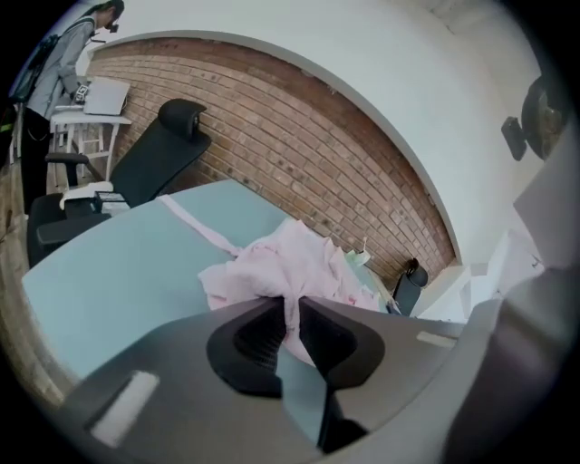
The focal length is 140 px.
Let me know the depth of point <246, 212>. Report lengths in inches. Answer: 19.4
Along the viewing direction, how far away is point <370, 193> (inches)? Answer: 27.9
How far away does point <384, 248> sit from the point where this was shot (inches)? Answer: 33.8
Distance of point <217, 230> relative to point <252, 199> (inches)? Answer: 13.3
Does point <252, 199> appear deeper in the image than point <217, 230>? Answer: Yes
